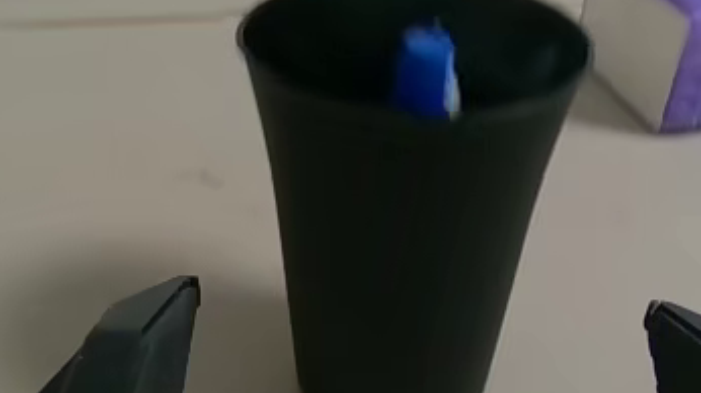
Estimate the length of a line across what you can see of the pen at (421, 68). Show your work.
Actual span ≈ 1.6 cm
Edge pixels: (396, 68), (454, 68)
Span in pixels = 454 - 396 = 58 px
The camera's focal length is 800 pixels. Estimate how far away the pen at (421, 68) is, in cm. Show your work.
Depth = focal length · actual span / span in pixels = 800 · 1.6 / 58 = 22.1 cm
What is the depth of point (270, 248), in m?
0.334
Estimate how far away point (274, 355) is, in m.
0.286
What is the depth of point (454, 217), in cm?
19.6
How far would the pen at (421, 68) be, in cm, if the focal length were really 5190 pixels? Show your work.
Depth = focal length · actual span / span in pixels = 5190 · 1.6 / 58 = 143.2 cm
